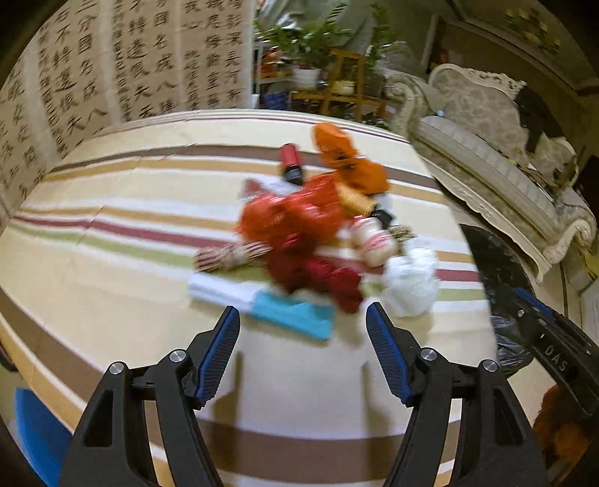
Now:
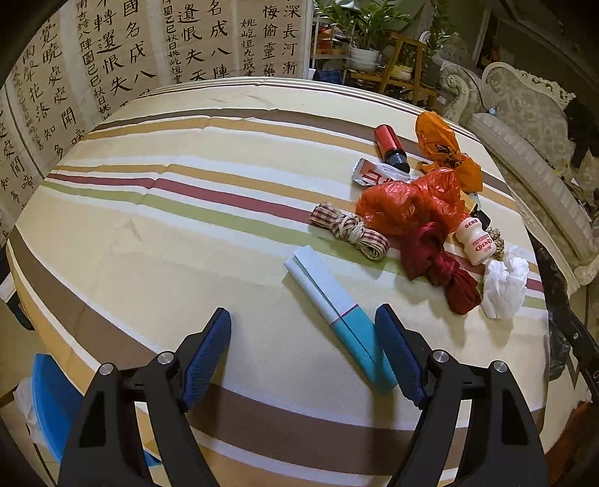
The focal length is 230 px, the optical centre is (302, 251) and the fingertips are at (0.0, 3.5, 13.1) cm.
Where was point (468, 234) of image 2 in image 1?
[361, 235]
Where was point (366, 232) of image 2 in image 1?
[245, 247]
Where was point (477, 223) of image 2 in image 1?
[371, 223]
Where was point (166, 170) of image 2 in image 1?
[99, 212]
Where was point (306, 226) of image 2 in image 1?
[200, 249]
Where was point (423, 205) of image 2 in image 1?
[293, 212]
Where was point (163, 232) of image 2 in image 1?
[95, 265]
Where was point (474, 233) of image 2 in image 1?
[366, 233]
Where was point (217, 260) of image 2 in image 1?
[131, 285]
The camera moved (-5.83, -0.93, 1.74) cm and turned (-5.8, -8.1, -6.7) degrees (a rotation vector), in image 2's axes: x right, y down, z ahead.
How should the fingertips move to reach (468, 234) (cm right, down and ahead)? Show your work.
Same point in image 1: (361, 235)
Lens distortion: too large to triangulate
Depth by eye ≈ 14.0 cm
Right of the camera ≈ 12.6 cm
Down from the camera ≈ -1.3 cm
From the fingertips = (right, down, depth) − fingertips = (12.6, -1.3, 14.0) − (0.0, 3.5, 13.1) = (12.6, -4.8, 0.9) cm
Would closing now pinch that exact spot? no
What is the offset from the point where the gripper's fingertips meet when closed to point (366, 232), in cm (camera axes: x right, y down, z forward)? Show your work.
Same point in image 1: (245, 247)
Lens distortion: small
Corrected for the turn = (245, 247) rotated by (5.8, 8.1, 6.7) degrees = (280, 219)
Parallax in x = 280 − 366 = -86 px
Pixels from centre = 280 − 302 = -22 px
Depth = (focal length × move right − pixels from centre × move ahead) / parallax = (230 × (-5.83) − (-22) × 1.74) / (-86) = (-1340.9 − (-38.28)) / (-86) = -1302.62 / (-86) = 15.1 cm
Right of the camera = (x − centre x) × depth / focal length = (366 − 302) × 15.1 / 230 = 4.2 cm
Down from the camera = (y − centre y) × depth / focal length = (232 − 251) × 15.1 / 230 = -1.2 cm
From the fingertips = (right, down, depth) − fingertips = (4.2, -1.2, 15.1) − (0.0, 3.5, 13.1) = (4.2, -4.7, 2.0) cm
Would closing now pinch that exact spot? no
